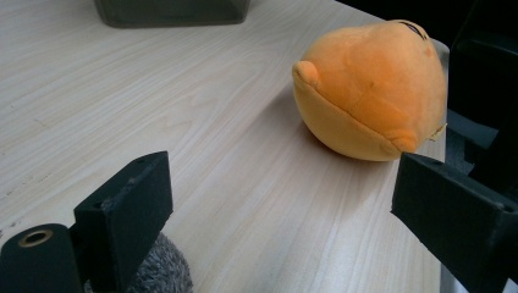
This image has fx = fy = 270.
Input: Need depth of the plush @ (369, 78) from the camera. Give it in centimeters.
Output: 19.0 cm
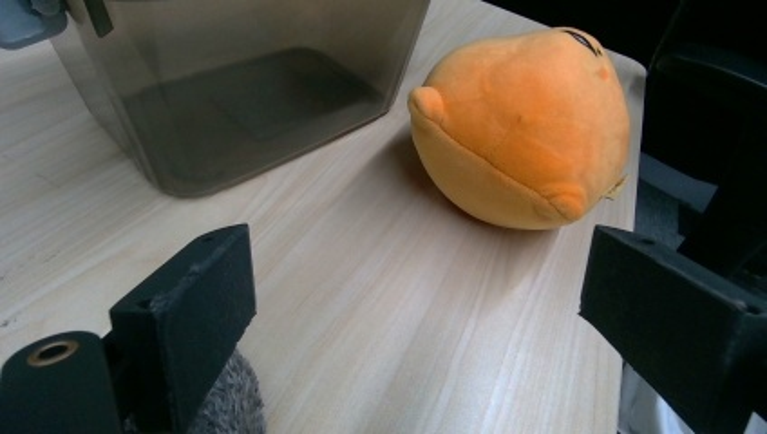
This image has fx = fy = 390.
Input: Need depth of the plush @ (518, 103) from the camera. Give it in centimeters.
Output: 19.7 cm
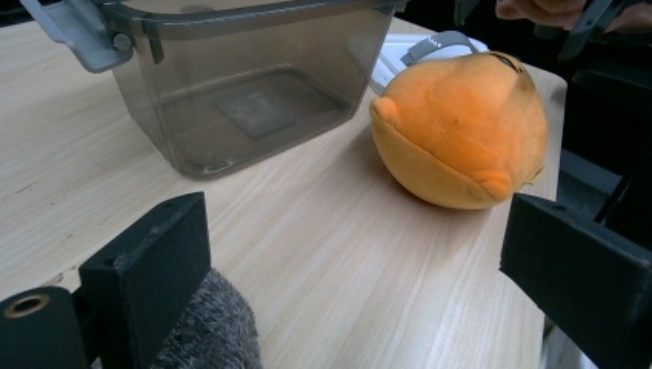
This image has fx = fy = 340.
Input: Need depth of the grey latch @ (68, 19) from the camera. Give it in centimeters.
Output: 17.3 cm
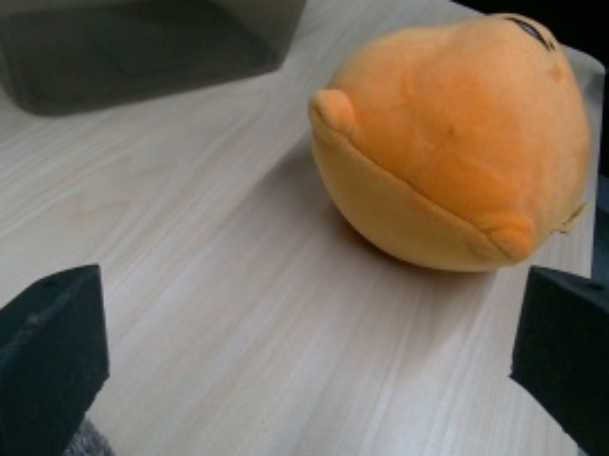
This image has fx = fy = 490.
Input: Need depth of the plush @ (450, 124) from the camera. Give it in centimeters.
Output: 19.2 cm
